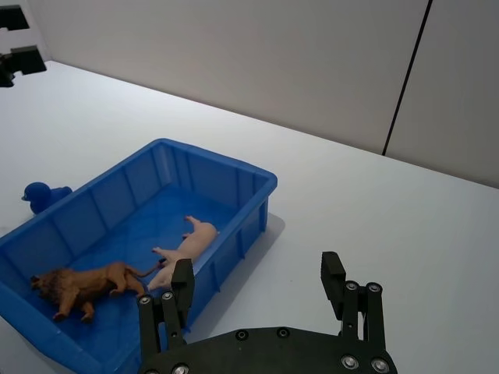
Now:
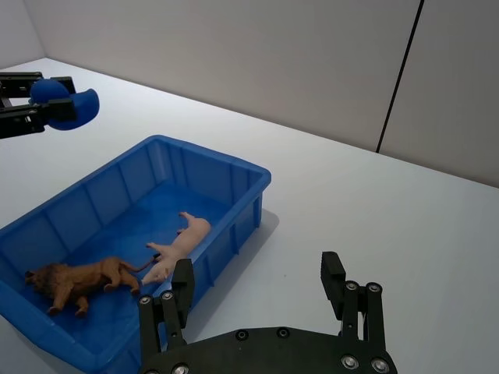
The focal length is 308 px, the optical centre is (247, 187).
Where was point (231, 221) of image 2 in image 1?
[237, 226]
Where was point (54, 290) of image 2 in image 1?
[60, 295]
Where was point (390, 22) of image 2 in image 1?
[396, 24]
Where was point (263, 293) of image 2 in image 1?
[269, 298]
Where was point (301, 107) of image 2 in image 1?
[306, 110]
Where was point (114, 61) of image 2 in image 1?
[118, 64]
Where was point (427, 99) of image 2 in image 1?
[434, 101]
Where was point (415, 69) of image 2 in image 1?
[423, 71]
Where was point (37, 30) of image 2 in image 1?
[41, 33]
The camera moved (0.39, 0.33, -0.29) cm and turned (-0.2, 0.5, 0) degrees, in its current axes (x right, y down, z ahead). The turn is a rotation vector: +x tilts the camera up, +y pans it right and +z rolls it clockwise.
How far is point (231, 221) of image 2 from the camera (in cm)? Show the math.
Match in image 1: (237, 226)
Lens distortion: small
With the camera's turn undone = (237, 226) rotated by (0.2, -0.5, 0) degrees = (234, 225)
Disparity in y = 225 − 221 = 4 px, too small to triangulate
Estimated depth ≈ 28.8 cm
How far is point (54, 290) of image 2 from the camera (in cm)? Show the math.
Match in image 1: (60, 295)
Lens distortion: small
With the camera's turn undone = (60, 295) rotated by (0.2, -0.5, 0) degrees = (57, 294)
Disparity in y = 294 − 290 = 4 px, too small to triangulate
Estimated depth ≈ 27.0 cm
